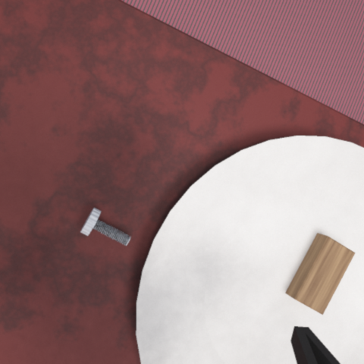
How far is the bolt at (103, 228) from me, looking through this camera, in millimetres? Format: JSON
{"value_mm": 261}
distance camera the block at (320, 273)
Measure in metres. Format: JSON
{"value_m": 0.290}
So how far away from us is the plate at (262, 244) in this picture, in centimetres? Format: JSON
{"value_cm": 29.7}
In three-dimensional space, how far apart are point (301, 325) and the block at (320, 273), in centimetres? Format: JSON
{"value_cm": 4.9}
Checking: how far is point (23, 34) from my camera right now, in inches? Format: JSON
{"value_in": 10.1}
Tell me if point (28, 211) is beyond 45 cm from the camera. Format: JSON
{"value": false}
